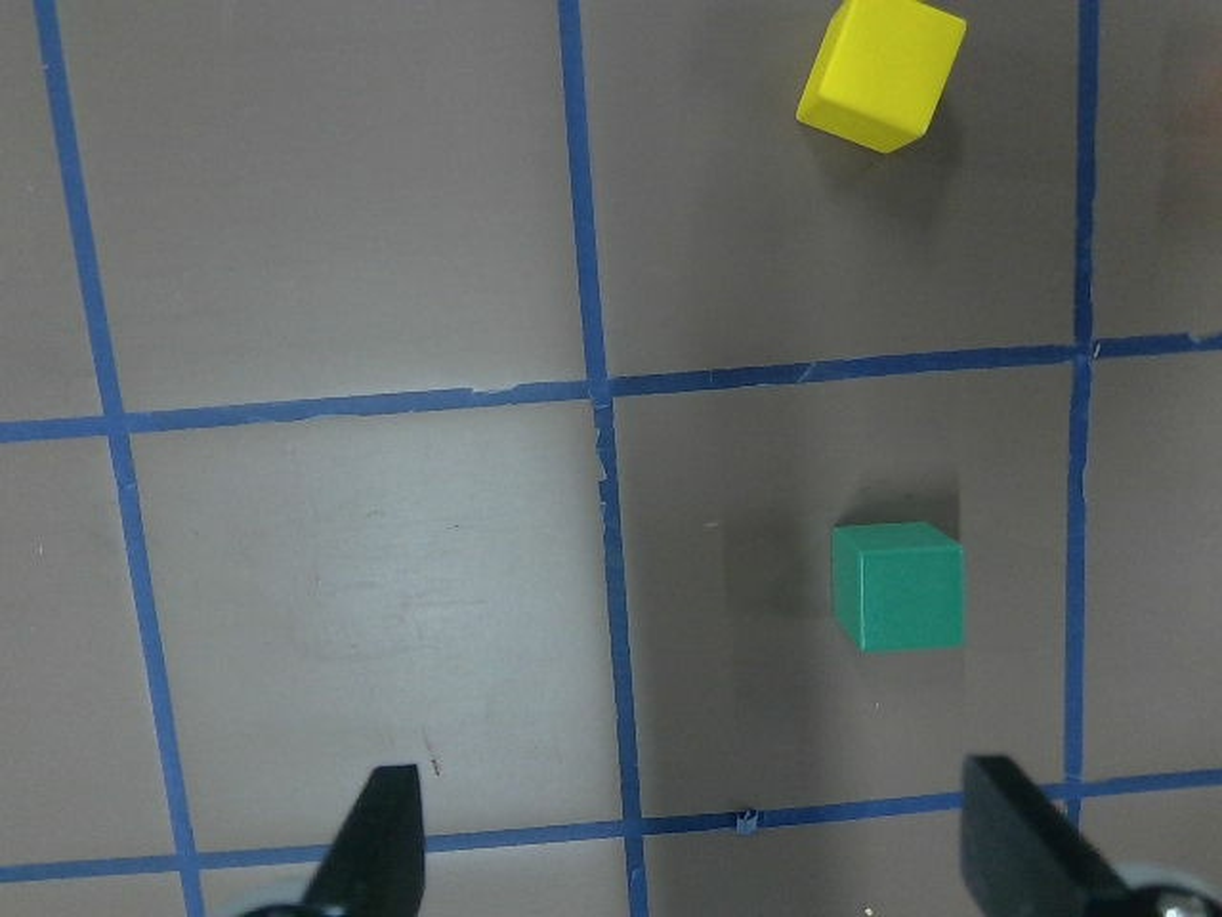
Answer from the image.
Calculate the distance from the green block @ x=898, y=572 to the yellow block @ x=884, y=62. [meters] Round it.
roughly 0.22 m

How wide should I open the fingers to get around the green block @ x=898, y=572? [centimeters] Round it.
roughly 6 cm

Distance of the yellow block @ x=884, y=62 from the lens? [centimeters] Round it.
roughly 37 cm

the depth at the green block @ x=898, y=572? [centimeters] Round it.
roughly 41 cm

